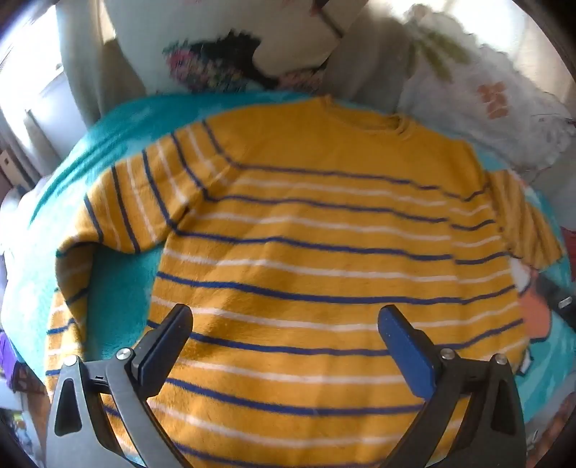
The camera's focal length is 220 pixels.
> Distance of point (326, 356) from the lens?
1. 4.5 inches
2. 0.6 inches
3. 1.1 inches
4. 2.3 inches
1.
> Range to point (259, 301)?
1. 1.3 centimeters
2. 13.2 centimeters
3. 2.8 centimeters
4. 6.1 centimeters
2.
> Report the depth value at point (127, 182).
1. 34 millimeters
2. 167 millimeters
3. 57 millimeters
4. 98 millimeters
2.
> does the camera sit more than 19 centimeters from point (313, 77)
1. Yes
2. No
1.
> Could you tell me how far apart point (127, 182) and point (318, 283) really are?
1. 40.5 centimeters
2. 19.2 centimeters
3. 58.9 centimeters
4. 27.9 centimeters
2.
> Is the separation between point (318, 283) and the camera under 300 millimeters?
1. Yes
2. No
1.
